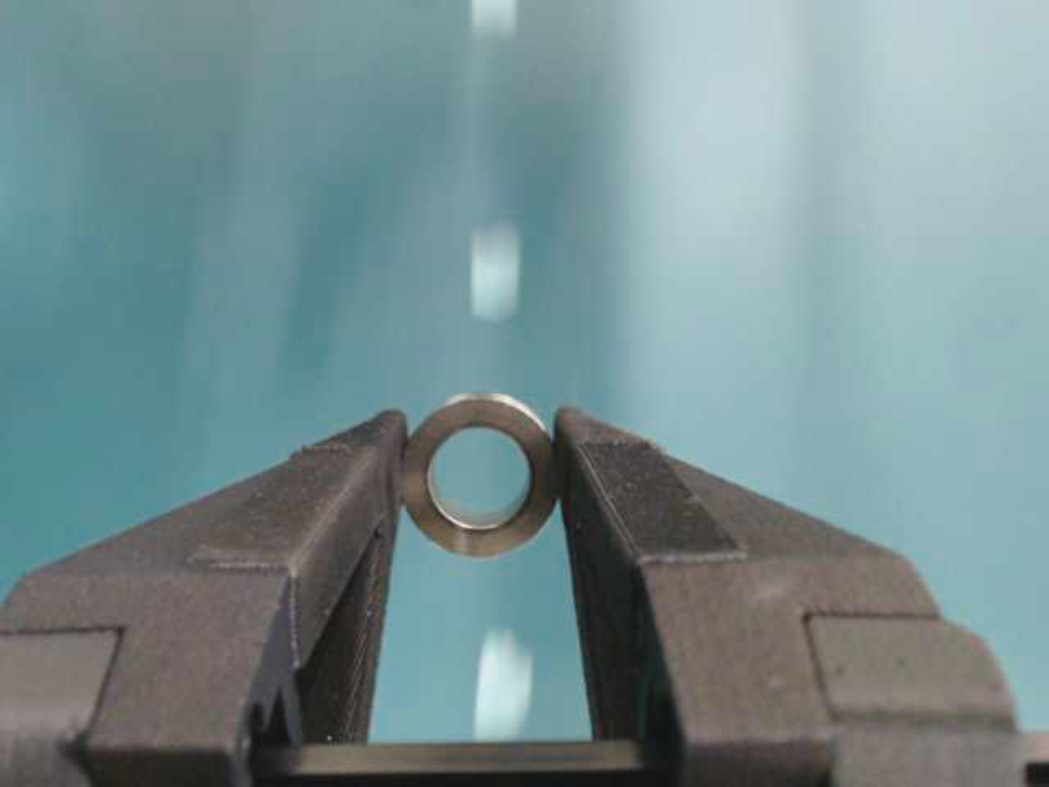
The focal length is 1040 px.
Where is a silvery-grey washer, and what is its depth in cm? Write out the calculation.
Position in the image: (461, 532)
Opposite edges: (480, 394), (480, 554)
Apparent size = 554 - 394 = 160 px
True size ≈ 2.4 cm
Distance = focal length * true size / apparent size = 1040 * 2.4 / 160 = 15.6 cm
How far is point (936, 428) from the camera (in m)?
0.264
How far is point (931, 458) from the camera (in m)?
0.261
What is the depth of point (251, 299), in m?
0.264
